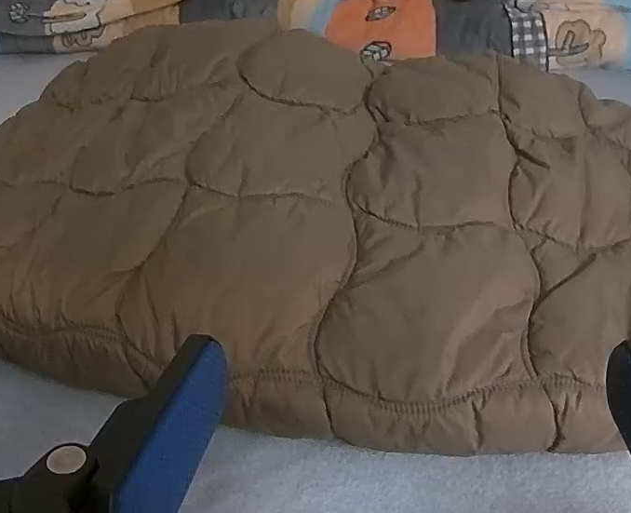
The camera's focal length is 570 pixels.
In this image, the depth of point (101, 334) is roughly 27.1 centimetres.
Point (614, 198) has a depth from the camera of 31.6 centimetres.
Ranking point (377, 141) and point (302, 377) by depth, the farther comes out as point (377, 141).
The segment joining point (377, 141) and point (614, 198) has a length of 15.3 centimetres.
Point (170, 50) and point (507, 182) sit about 26.5 centimetres from each other.
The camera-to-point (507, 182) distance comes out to 31.4 centimetres.
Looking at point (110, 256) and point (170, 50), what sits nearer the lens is point (110, 256).
